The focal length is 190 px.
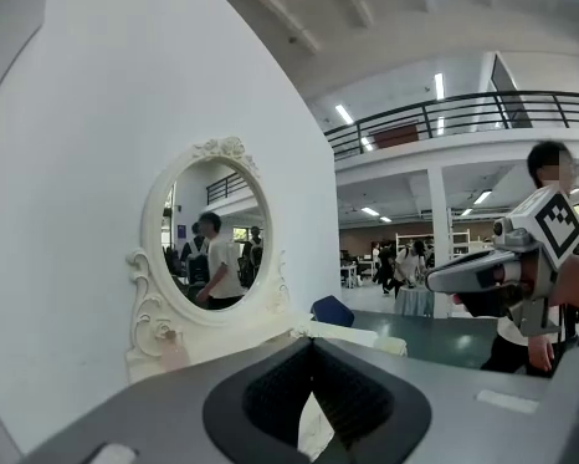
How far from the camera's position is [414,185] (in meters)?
3.153

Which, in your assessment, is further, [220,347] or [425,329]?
[425,329]

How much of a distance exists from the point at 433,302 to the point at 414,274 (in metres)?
0.562

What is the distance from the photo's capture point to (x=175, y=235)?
0.562 m

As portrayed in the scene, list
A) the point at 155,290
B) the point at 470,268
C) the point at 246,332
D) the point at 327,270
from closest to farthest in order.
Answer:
the point at 470,268, the point at 155,290, the point at 246,332, the point at 327,270

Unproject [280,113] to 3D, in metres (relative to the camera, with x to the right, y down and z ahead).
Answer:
(-0.062, -0.678, 1.002)

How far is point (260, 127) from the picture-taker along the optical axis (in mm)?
867

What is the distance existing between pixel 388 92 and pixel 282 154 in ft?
14.713

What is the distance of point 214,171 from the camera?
691 mm

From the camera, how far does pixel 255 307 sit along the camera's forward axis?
732 millimetres

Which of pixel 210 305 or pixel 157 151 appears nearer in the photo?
pixel 157 151

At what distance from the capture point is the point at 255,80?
34.04 inches

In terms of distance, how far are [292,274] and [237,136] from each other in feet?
2.287

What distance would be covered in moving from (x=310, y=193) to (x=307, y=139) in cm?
38.7

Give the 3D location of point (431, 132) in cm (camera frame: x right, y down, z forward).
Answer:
(231.9, -174.0, 247.9)

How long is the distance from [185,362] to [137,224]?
412 millimetres

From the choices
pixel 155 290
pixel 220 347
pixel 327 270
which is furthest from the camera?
pixel 327 270

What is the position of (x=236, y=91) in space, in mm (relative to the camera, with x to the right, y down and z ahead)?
(-250, -646, 761)

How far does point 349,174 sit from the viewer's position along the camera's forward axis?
330.2 centimetres

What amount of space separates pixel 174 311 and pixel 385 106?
548.1cm

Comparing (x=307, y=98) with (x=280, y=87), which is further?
(x=307, y=98)

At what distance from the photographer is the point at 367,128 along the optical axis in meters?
3.193

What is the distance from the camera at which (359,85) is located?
11.714ft
